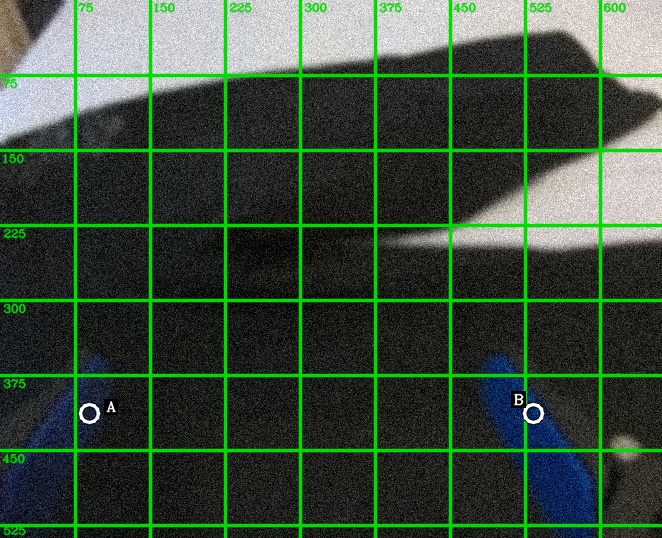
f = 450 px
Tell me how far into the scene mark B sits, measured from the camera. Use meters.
0.090m
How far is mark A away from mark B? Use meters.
0.104m
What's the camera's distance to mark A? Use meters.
0.095m
